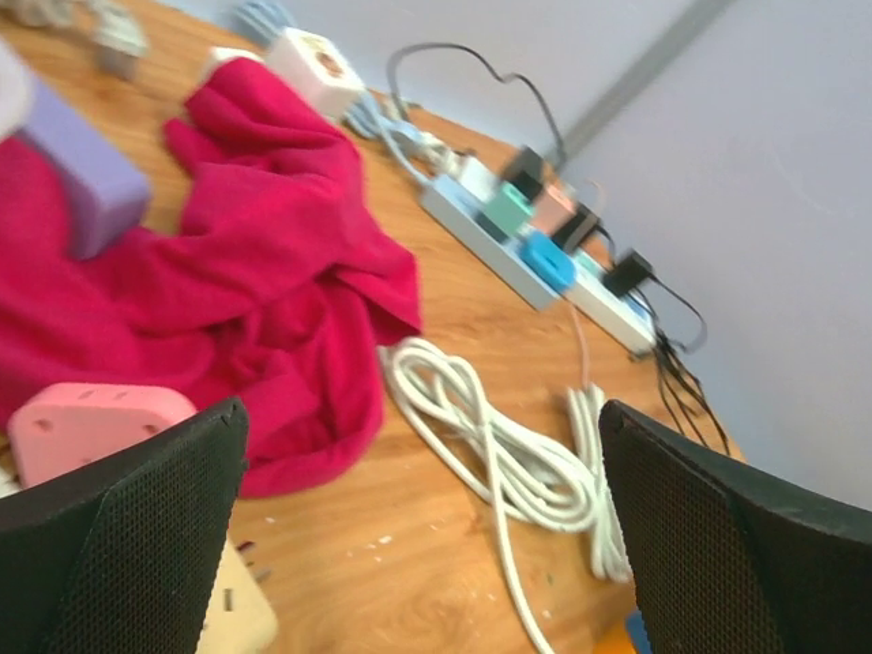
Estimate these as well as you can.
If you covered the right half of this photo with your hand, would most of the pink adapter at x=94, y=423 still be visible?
yes

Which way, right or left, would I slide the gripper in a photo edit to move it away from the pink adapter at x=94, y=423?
right

